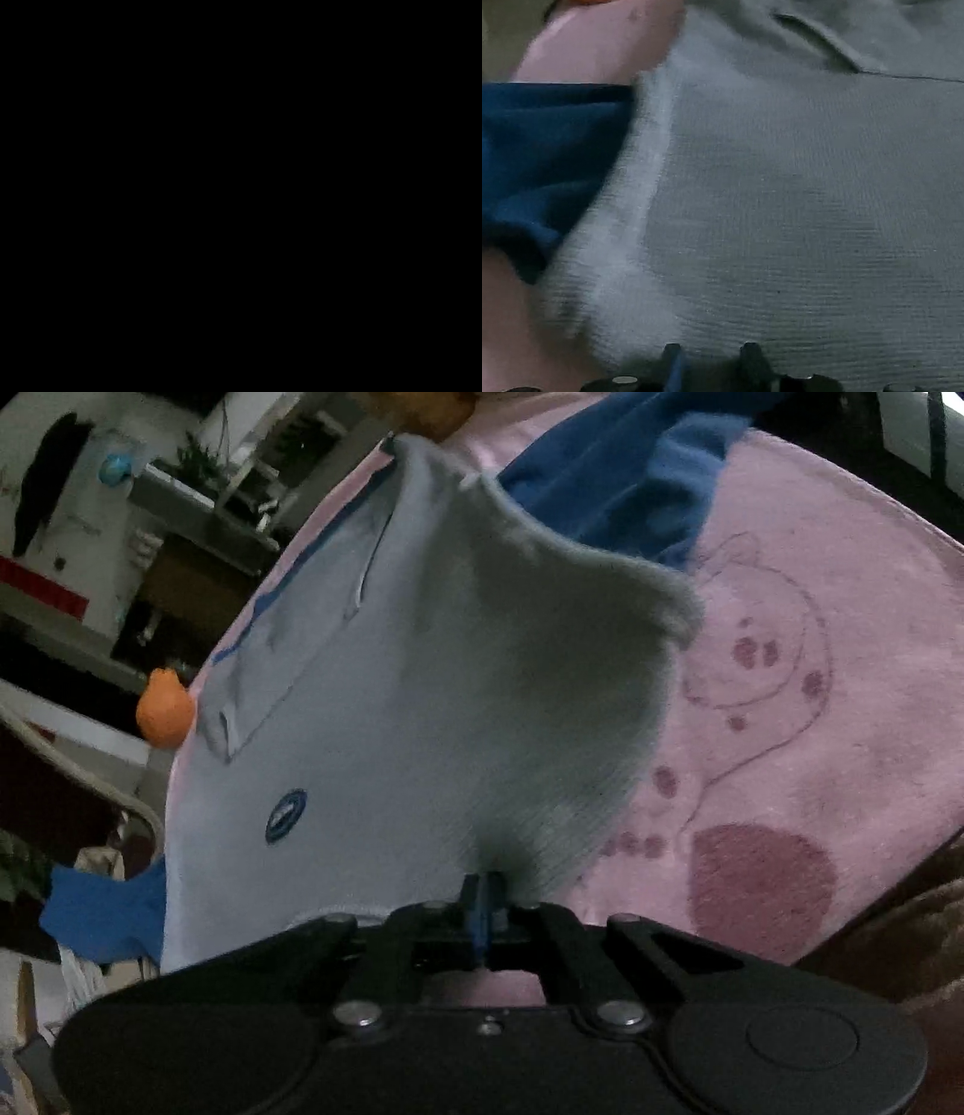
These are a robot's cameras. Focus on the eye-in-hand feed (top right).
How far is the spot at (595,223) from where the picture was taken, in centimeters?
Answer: Approx. 17.2 cm.
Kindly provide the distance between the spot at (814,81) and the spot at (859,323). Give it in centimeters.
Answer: Approx. 16.7 cm.
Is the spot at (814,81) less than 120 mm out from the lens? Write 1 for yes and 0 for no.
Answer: 0
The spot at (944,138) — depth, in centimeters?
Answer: Approx. 23.2 cm.
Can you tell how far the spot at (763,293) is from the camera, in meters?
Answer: Approx. 0.168 m.
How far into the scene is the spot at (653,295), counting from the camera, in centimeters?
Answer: Approx. 16.5 cm.
